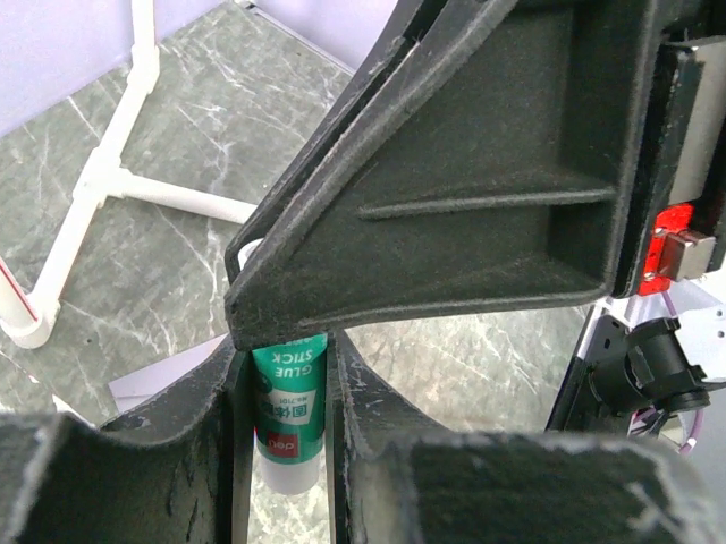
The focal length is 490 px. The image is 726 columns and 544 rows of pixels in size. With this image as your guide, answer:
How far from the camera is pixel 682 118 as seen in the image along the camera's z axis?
0.088m

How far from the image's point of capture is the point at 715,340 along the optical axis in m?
0.465

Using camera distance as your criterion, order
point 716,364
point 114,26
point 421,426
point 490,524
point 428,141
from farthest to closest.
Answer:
point 114,26 > point 716,364 > point 428,141 > point 421,426 > point 490,524

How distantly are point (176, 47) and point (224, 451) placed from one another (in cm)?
73.9

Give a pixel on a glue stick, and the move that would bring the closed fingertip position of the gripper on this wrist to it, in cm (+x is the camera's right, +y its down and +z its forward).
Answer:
(289, 415), offset (0.3, 1.7, -2.9)

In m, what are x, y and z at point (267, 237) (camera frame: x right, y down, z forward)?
(-0.021, -0.007, 0.103)

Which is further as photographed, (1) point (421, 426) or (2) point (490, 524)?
(1) point (421, 426)

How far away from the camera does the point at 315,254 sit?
101 mm

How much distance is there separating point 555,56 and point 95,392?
47.5cm

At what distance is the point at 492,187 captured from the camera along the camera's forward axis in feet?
0.336

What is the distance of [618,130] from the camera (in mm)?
92

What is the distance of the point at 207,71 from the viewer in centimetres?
67.9

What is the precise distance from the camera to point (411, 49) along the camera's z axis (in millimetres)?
102

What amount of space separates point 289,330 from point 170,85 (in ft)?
2.136

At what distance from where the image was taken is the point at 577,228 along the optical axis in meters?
0.107

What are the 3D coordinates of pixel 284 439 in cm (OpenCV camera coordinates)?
(-2.0, 4.2, 12.1)

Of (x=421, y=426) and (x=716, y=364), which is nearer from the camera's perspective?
(x=421, y=426)
